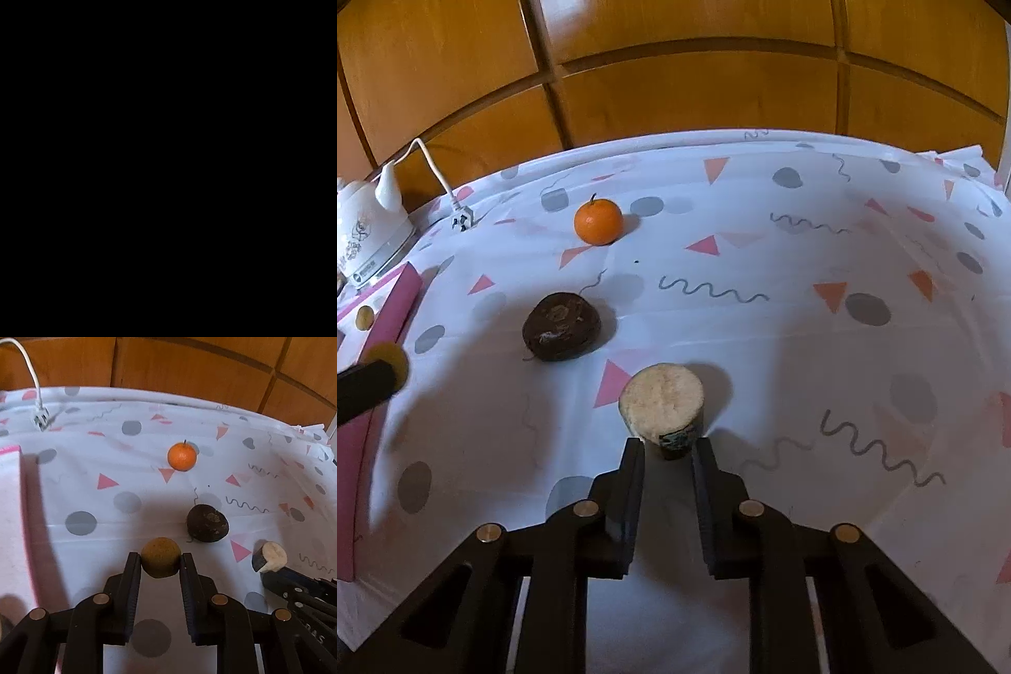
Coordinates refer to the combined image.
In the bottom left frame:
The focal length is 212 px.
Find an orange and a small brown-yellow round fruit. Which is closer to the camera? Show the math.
Orange: at (182, 456), depth: about 27.1 cm
Small brown-yellow round fruit: at (160, 557), depth: about 11.6 cm
Comparison: 11.6 < 27.1
Answer: small brown-yellow round fruit
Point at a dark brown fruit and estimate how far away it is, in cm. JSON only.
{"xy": [207, 523], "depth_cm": 20.4}
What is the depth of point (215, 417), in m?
0.439
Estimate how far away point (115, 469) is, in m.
0.258
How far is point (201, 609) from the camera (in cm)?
7.3
